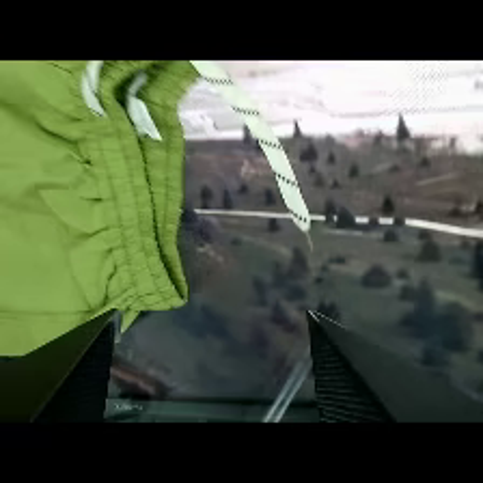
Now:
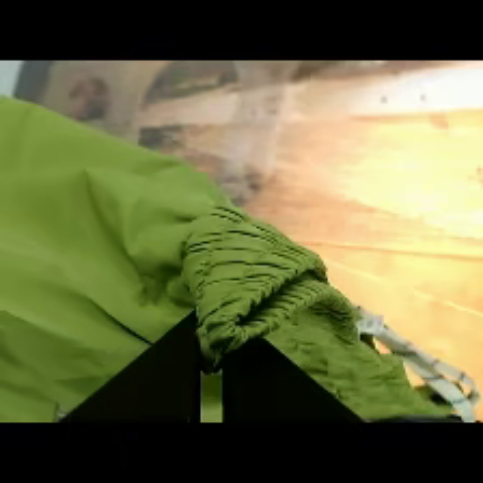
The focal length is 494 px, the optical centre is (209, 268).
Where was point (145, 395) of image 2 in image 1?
on the gripper
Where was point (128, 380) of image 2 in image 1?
on the gripper
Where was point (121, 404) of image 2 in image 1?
on the gripper
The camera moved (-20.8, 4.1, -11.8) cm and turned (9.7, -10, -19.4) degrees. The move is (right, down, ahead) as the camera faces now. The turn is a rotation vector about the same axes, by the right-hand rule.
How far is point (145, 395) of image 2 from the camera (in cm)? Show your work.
Match in image 1: it moves with the camera, so can't triangulate
Depth ~ 11.0 cm
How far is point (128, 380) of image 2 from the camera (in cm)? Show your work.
Match in image 1: it moves with the camera, so can't triangulate
Depth ~ 11.7 cm
